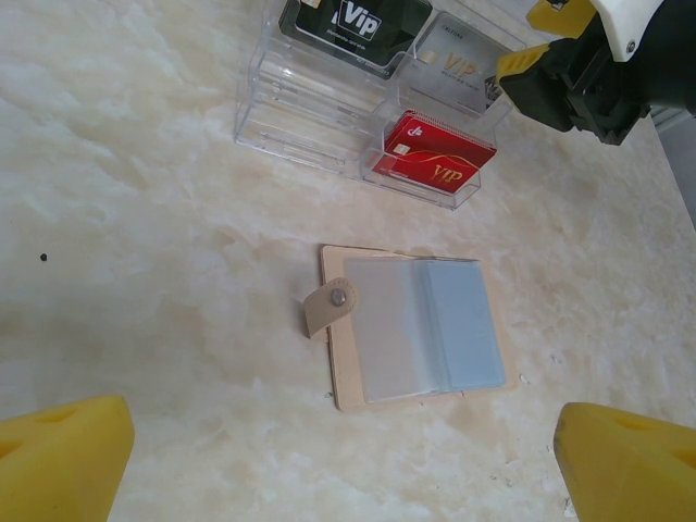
What is the remaining forward travel for the fingers to reach the red card near (433,154)? Round it.
Answer:
26 cm.
For a straight-on approach to the grey VIP card near (458,57), what lateral and vertical repositioning does the gripper need first? Round it.
Answer:
Right: 8 cm / up: 7 cm.
From where this photo was taken, how far away is the black card near (375,29)? Round it.
Answer:
27 cm.
How much should the hand move in the plane normal to the approach direction to point right at the red card near (433,154)? Round it.
Answer:
Right: 7 cm / up: 0 cm.
if the hand moves 10 cm straight ahead, does it still fall short of the grey VIP card near (458,57)
Answer:
Yep.
What left-right shift would put the TCP in line with the black card near (375,29)? Round it.
Answer:
Right: 2 cm.
